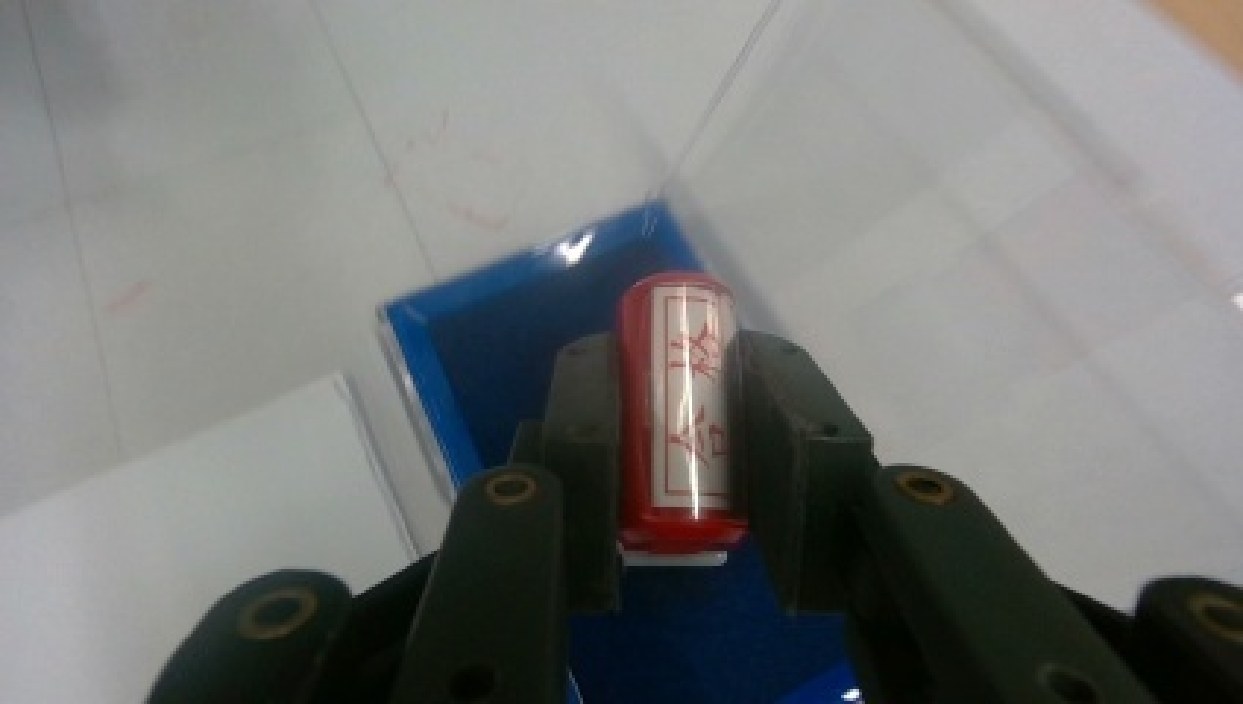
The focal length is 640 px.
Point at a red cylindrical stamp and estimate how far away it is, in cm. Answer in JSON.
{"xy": [675, 312], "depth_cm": 9.6}
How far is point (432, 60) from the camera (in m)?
0.225
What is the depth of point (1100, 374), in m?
0.186
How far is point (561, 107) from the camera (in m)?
0.219
